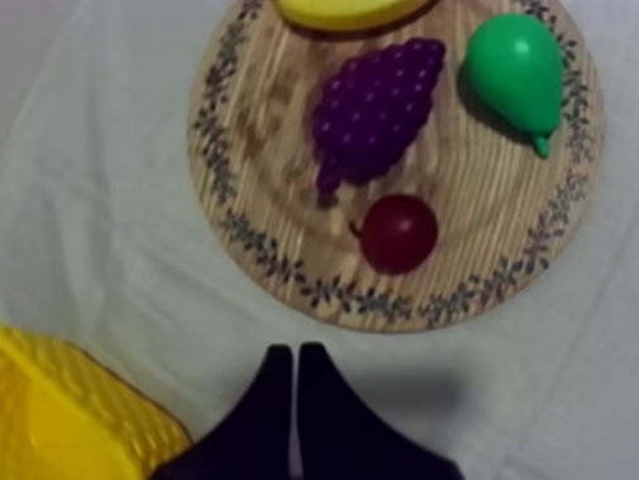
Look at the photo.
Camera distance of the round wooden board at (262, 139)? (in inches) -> Somewhere near 15.4 in.
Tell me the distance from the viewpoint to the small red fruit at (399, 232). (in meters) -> 0.319 m or so.
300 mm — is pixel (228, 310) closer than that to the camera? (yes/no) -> No.
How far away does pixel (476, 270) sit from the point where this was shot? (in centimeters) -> Approximately 34.3 cm.
